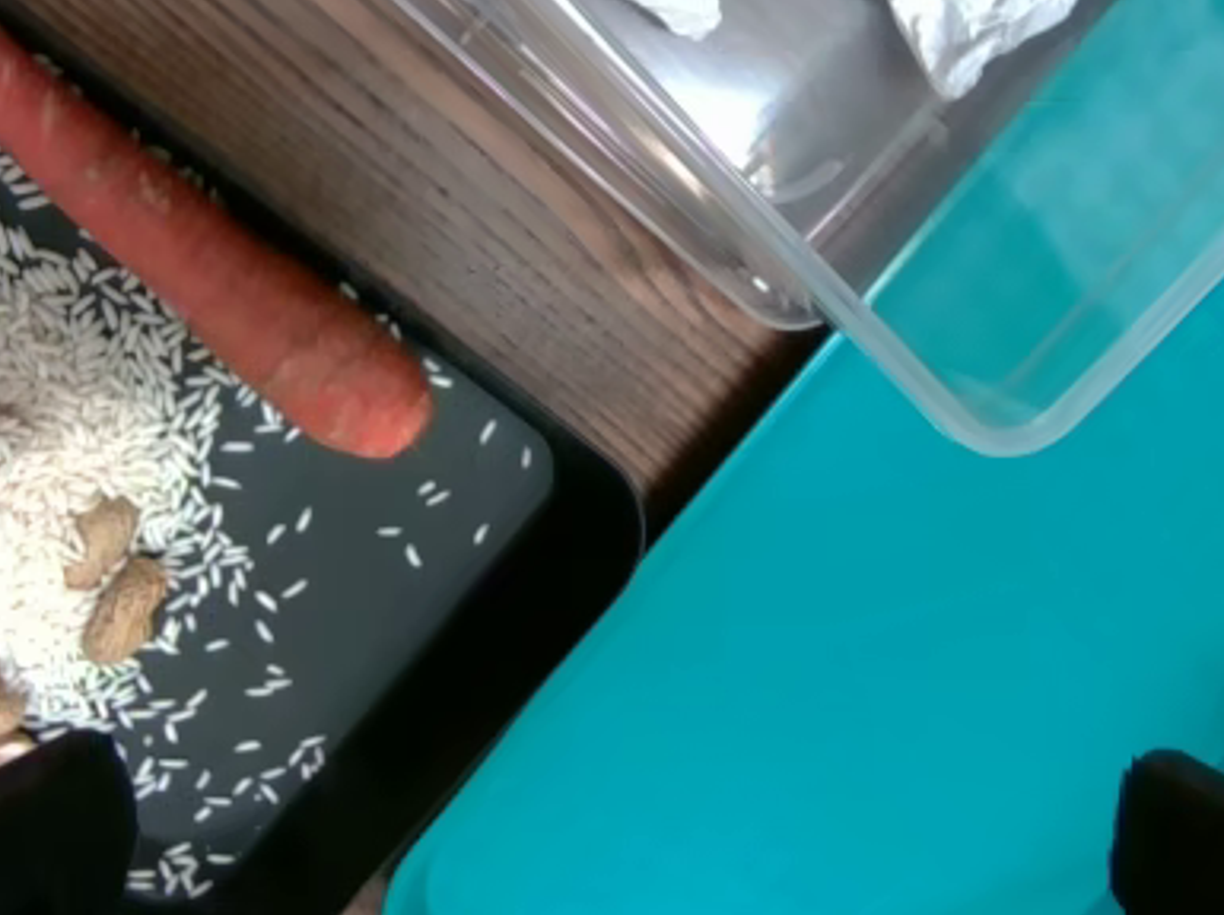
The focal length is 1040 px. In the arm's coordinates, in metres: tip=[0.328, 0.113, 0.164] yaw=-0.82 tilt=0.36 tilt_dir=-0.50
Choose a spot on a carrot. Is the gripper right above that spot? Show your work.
Carrot: pixel (281, 325)
Where the gripper would land: (396, 364)
Error right in the image ~ -0.022 m
Error up in the image ~ 0.010 m
Image right, in the arm's axes = (cos(yaw), sin(yaw)) = (cos(-0.82), sin(-0.82)) = (0.682, -0.731)
Image up, in the arm's axes = (-sin(yaw), cos(yaw)) = (0.731, 0.682)
Move = error right * image right + error up * image up = -0.022 * (0.682, -0.731) + 0.010 * (0.731, 0.682) = (-0.008, 0.023) m
New position = tip + move = (0.328, 0.113) + (-0.008, 0.023) = (0.320, 0.136) m
Length of the move = sqrt((-0.008)**2 + 0.023**2) = 0.024 m
Lined up (within 0.02 m)? 0.024 >= 0.02, so no
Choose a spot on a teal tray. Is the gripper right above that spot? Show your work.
Teal tray: pixel (790, 799)
Where the gripper would land: (396, 364)
Error right in the image ~ 0.122 m
Error up in the image ~ -0.168 m
Image right, in the arm's axes = (cos(yaw), sin(yaw)) = (cos(-0.82), sin(-0.82)) = (0.682, -0.731)
Image up, in the arm's axes = (-sin(yaw), cos(yaw)) = (0.731, 0.682)
Move = error right * image right + error up * image up = 0.122 * (0.682, -0.731) + (-0.168) * (0.731, 0.682) = (-0.040, -0.204) m
New position = tip + move = (0.328, 0.113) + (-0.040, -0.204) = (0.288, -0.091) m
Length of the move = sqrt((-0.040)**2 + (-0.204)**2) = 0.208 m
Lined up (within 0.02 m)? 0.208 >= 0.02, so no
